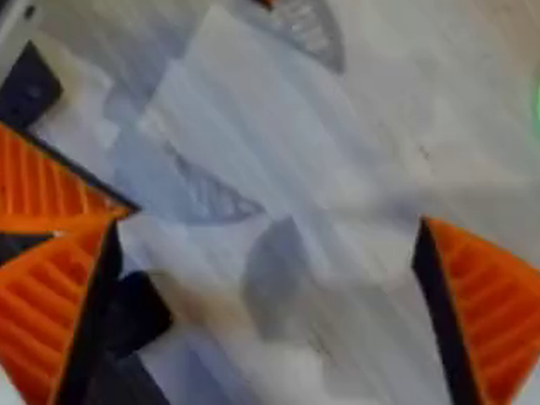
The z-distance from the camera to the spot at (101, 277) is 163 mm.
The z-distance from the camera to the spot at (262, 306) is 410 mm.
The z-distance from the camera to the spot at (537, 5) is 360 mm.
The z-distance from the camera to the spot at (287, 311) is 406 mm.
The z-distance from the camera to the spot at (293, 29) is 391 mm.
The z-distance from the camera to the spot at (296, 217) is 400 mm.
